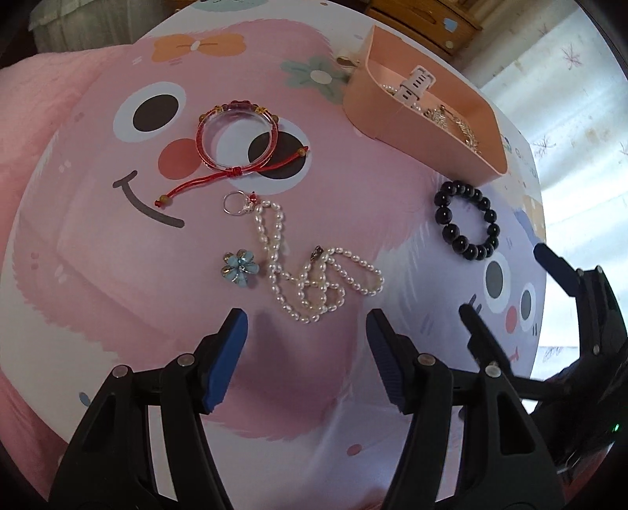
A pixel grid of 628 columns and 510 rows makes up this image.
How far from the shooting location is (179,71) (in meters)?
0.156

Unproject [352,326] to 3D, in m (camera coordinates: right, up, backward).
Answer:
(0.030, -0.054, -0.154)

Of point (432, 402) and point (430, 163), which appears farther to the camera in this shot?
point (430, 163)

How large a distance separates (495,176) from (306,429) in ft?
0.877

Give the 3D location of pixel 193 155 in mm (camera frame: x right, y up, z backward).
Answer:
(-80, 64, -148)

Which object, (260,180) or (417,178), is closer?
(260,180)

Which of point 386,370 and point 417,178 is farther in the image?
point 417,178

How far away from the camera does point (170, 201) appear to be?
139 millimetres

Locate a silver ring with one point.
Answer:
(234, 203)

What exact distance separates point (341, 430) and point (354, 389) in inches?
1.45

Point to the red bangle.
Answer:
(236, 137)

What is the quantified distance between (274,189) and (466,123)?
27.3 centimetres

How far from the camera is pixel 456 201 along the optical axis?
7.90 inches

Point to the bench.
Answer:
(98, 314)

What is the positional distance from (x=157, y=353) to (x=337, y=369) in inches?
4.67

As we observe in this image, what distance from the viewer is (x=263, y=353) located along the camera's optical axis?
0.137 m

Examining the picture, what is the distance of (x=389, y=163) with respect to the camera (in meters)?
0.186

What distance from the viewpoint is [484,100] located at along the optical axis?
0.643ft

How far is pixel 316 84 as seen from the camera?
0.186m

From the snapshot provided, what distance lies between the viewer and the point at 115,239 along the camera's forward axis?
12.5 centimetres

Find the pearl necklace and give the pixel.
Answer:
(314,275)

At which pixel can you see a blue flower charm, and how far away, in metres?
[239,267], 0.132 metres
